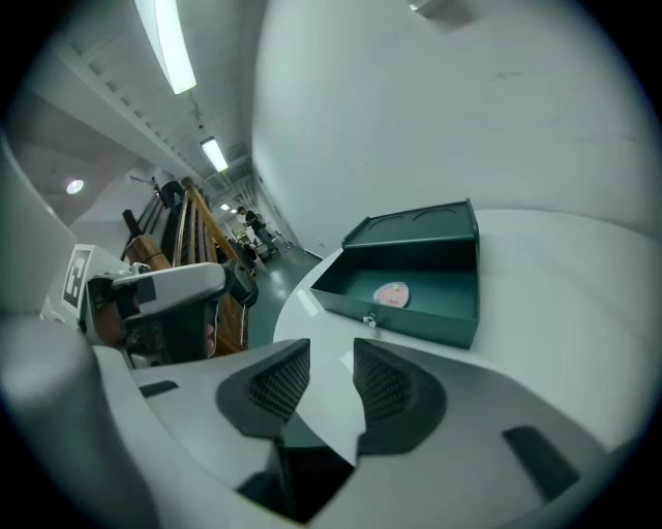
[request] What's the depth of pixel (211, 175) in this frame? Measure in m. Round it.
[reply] 2.65
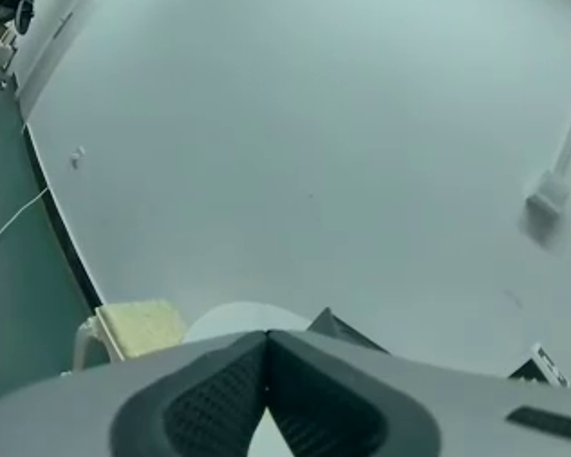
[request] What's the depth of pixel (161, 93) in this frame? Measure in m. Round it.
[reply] 1.04
